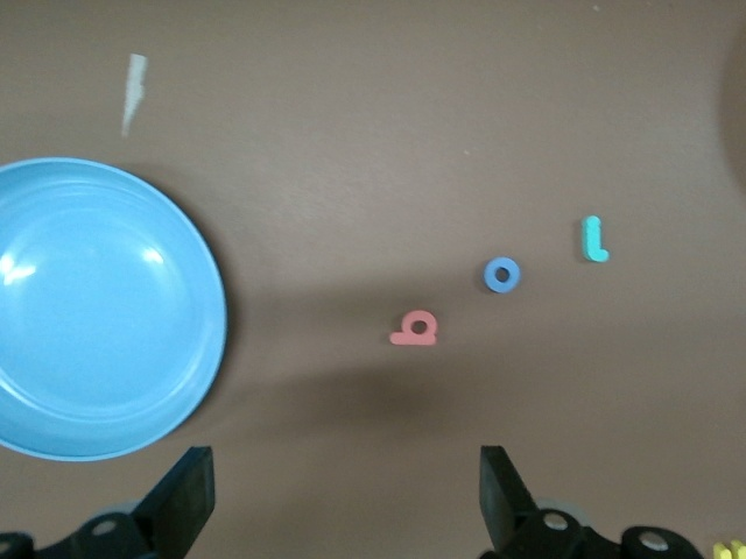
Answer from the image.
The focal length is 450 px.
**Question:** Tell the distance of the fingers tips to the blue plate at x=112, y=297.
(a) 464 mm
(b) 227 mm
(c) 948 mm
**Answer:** b

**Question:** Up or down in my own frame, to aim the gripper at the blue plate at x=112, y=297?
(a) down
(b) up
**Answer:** b

